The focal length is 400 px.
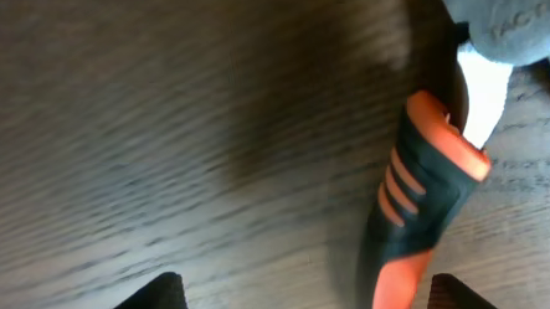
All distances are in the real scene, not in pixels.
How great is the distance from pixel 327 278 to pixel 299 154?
1.63 inches

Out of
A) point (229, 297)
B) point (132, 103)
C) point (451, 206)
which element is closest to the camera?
point (451, 206)

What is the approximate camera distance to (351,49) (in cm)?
7.8

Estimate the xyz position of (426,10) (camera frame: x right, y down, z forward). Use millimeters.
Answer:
(28, -26, 71)

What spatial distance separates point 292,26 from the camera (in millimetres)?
78

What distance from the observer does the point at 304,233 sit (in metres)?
0.106

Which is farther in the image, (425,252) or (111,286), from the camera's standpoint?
(111,286)

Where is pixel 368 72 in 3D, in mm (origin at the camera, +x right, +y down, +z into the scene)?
(19, -17, 80)

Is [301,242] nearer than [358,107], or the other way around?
[358,107]

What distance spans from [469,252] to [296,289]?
0.049 metres

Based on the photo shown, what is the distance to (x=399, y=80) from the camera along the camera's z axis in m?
0.079

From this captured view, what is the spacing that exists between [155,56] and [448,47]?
6.0cm

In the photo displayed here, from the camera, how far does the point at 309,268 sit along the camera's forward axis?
0.370 ft

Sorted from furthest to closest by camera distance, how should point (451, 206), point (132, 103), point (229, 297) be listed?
point (229, 297), point (132, 103), point (451, 206)

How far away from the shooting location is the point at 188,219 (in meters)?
0.111

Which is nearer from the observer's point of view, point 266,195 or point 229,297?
point 266,195

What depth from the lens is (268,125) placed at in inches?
3.58

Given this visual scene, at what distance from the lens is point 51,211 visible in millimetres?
120

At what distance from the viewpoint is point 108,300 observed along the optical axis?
139mm

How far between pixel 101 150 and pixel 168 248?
0.113 ft

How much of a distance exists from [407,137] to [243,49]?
37mm

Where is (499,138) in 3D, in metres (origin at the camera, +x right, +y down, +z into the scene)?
(0.048, -0.003, 0.082)
